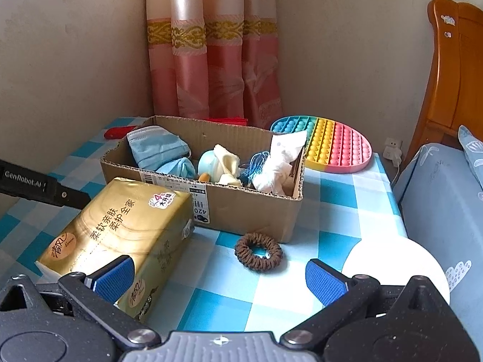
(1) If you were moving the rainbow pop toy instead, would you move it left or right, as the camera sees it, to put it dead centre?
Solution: Left.
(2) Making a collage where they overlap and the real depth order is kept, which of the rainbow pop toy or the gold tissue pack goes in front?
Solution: The gold tissue pack.
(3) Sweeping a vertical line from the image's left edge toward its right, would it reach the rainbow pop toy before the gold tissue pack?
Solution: No.
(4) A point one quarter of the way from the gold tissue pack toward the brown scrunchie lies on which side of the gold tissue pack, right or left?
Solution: Right.
